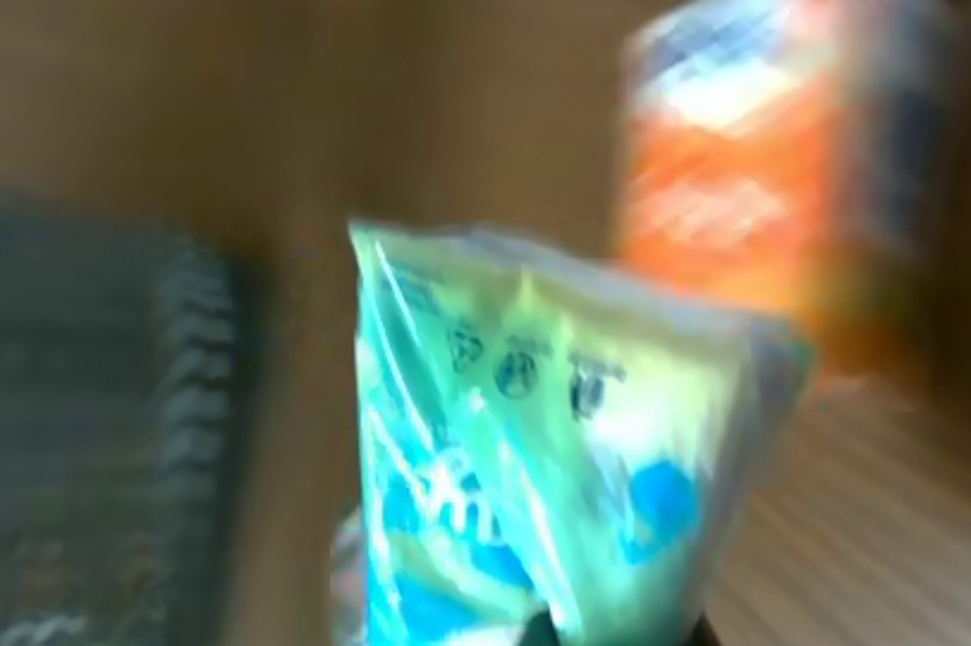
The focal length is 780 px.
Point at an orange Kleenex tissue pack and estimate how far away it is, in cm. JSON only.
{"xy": [792, 72], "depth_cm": 13.5}
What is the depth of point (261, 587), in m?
0.579
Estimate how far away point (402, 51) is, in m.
0.375
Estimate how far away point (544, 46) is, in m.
0.262
